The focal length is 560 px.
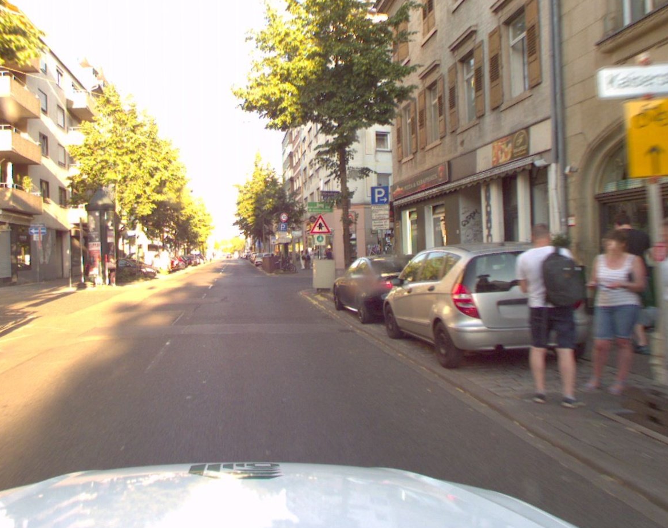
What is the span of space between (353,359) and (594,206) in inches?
274

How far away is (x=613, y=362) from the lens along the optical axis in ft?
25.2

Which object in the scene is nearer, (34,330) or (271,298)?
(34,330)

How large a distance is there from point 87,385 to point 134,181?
88.6ft

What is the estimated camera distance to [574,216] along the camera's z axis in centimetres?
1268

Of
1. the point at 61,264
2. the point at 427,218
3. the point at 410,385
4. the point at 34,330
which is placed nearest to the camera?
the point at 410,385

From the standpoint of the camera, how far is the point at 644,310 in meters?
6.25

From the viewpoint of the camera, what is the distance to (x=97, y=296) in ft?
67.0

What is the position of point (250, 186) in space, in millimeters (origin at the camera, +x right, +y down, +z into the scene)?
(-10600, -9351, 66926)

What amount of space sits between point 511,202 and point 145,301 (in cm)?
1172

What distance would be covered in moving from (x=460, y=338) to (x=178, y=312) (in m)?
8.90

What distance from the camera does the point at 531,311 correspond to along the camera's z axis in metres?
6.02

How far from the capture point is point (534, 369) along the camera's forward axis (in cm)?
744

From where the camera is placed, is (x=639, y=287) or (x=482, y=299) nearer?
(x=639, y=287)

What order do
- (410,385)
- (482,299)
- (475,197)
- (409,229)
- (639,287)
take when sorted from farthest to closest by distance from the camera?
(409,229)
(475,197)
(482,299)
(410,385)
(639,287)

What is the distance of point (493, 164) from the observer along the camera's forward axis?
1595cm

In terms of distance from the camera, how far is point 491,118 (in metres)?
16.2

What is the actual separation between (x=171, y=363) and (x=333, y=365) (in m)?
2.24

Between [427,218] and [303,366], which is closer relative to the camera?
[303,366]

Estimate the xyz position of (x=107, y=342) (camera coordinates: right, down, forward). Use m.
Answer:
(-4.08, 1.40, 9.38)

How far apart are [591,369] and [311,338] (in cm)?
460

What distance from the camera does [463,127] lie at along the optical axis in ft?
58.5

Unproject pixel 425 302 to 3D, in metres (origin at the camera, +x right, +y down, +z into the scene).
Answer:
(1.19, 0.52, 8.21)
